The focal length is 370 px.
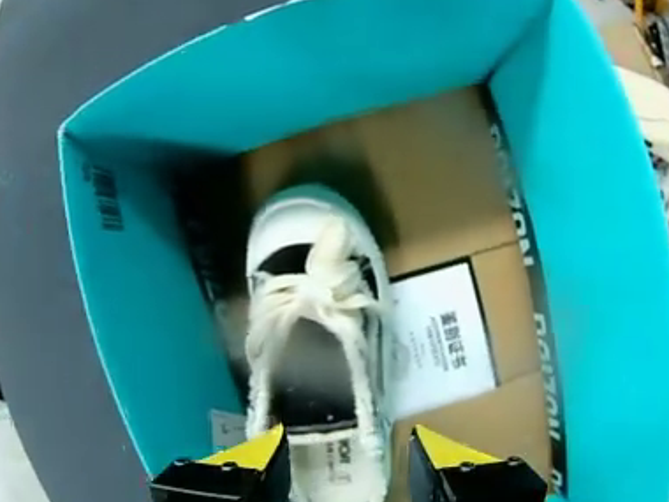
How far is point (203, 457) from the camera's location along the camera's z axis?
0.622 ft

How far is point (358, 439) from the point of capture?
10.15 inches

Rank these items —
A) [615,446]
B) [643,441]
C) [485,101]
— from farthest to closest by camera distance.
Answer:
[485,101], [615,446], [643,441]

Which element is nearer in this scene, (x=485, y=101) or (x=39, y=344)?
(x=485, y=101)

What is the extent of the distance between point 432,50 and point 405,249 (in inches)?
6.05

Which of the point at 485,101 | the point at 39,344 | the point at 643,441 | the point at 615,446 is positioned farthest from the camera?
the point at 39,344

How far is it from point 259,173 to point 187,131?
83 mm

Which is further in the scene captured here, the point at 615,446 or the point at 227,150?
the point at 227,150

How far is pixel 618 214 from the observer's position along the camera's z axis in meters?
0.160

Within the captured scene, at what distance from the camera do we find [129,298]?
0.611 feet

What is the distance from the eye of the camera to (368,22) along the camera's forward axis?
0.565 ft

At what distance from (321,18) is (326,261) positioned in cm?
13.8

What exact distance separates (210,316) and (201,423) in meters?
0.086

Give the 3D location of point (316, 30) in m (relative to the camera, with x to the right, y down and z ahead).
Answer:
(-0.011, -0.116, 0.171)

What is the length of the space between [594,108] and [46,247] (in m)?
0.496

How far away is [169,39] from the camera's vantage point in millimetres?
324

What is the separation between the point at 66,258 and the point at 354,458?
34.9cm

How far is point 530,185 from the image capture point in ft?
0.793

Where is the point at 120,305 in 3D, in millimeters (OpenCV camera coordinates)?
(-116, 26, 177)

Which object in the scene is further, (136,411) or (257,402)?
(257,402)

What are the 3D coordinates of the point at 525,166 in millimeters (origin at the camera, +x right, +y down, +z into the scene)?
(138, -66, 243)

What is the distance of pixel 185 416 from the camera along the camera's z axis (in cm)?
19.3

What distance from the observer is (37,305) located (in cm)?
32.7
